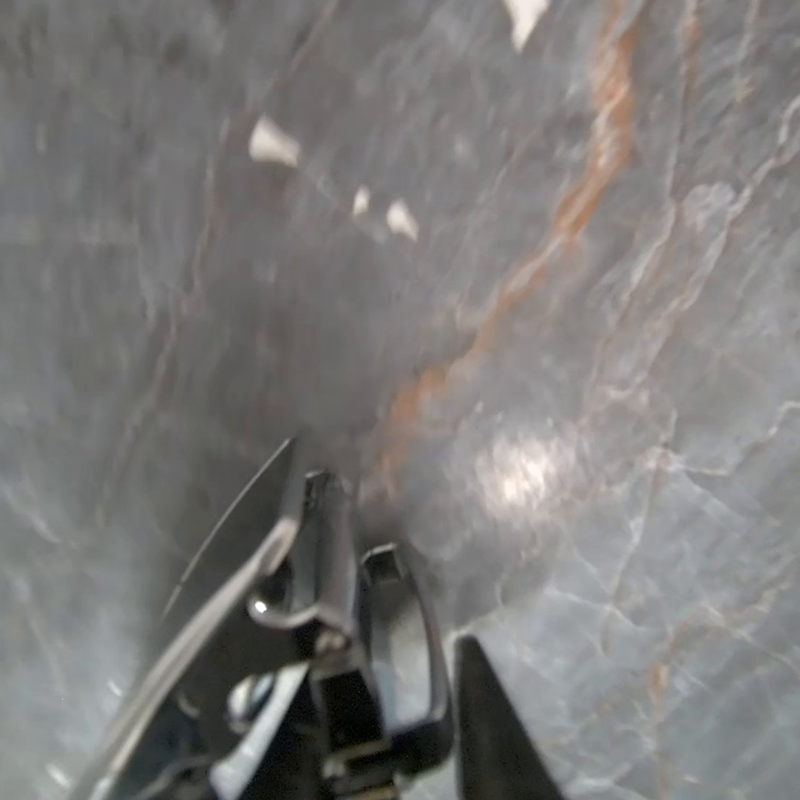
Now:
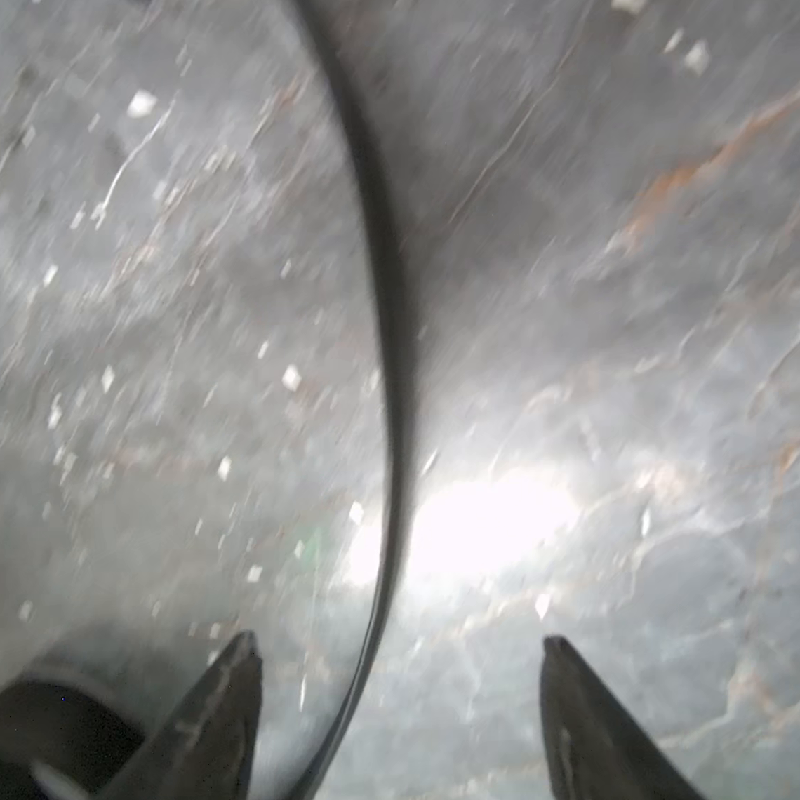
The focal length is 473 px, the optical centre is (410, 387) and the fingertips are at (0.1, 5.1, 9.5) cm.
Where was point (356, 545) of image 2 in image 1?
out of view
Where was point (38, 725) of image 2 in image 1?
out of view
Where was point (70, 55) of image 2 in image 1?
out of view
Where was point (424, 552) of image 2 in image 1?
out of view
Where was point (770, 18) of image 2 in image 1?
[485, 152]
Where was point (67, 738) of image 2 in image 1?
out of view
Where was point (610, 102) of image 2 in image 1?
[295, 304]
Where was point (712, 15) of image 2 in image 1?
[405, 157]
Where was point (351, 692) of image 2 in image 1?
out of view
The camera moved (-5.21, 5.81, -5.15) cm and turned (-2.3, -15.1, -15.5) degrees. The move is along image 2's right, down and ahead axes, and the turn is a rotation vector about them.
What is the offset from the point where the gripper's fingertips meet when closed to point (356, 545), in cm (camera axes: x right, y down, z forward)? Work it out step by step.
Same point in image 1: out of view, so can't triangulate
Estimated depth: about 19.6 cm
Right of the camera: about -2.3 cm
Down from the camera: about 6.1 cm
Offset = (right, down, depth) - fingertips = (-2.3, 6.1, 19.6) - (0.1, 5.1, 9.5) = (-2.4, 1.0, 10.1) cm
Is that point where the fingertips would close? no
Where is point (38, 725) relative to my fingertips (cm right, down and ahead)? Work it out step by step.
Same point in image 1: out of view, so can't triangulate
Estimated depth: about 23.9 cm
Right of the camera: about -18.9 cm
Down from the camera: about 16.0 cm
Offset = (right, down, depth) - fingertips = (-18.9, 16.0, 23.9) - (0.1, 5.1, 9.5) = (-19.0, 10.9, 14.4) cm
Is that point where the fingertips would close? no
